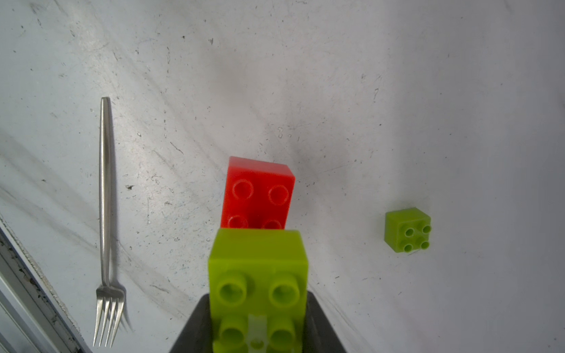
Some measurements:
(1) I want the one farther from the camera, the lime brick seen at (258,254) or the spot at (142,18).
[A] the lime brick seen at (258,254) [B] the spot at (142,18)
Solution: B
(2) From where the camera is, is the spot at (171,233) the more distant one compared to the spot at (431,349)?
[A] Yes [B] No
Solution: B
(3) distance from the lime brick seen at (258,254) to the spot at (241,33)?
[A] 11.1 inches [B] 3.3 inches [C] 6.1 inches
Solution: C
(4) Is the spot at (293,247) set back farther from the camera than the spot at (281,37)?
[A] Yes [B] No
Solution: B
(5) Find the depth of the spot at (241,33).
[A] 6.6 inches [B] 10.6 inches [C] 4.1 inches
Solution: A
